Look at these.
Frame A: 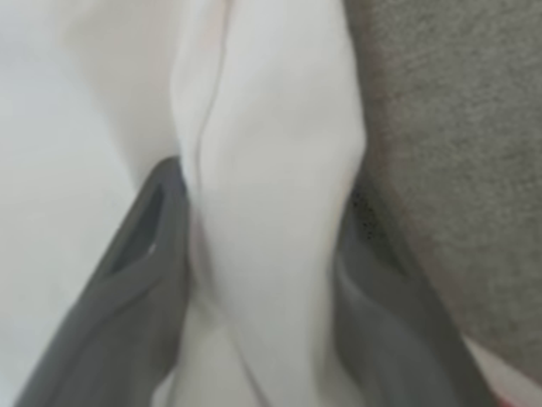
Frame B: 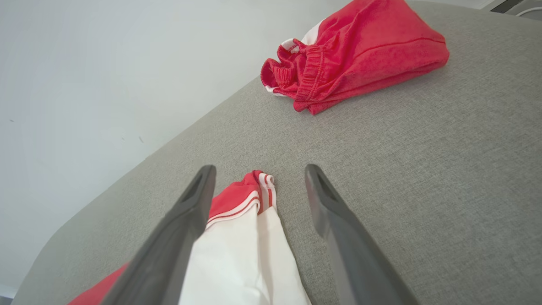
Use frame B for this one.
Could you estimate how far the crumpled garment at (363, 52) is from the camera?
20.9 centimeters.

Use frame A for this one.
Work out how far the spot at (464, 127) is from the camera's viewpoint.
9.1 centimeters.

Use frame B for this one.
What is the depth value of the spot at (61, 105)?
51.9 centimeters.

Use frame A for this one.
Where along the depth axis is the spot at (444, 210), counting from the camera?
9.2 centimeters.

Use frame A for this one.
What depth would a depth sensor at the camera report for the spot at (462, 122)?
9.1 centimeters.

